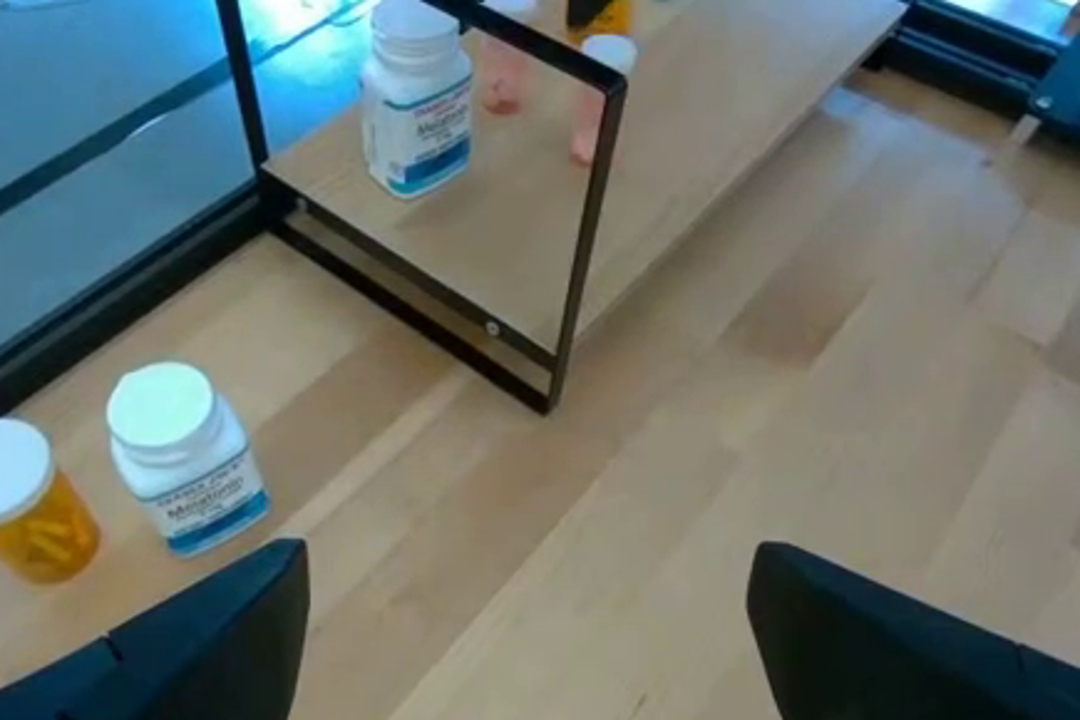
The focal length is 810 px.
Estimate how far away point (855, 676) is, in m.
0.082
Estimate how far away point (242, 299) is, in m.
0.436
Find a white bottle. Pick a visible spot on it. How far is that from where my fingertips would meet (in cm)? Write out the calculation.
Where the fingertips would meet: at (531, 589), depth ≈ 11.0 cm
White bottle: at (182, 445), depth ≈ 29.3 cm
Forward = object depth - fingertip depth = 29.3 - 11.0 = 18.3 cm
Right of the fingertips ≈ -11.0 cm
Down from the fingertips ≈ -2.0 cm
Total distance = √(forward² + right² + down²) = √(18.3² + (-11.0)² + (-2.0)²) = 21.4 cm
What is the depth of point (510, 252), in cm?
39.8
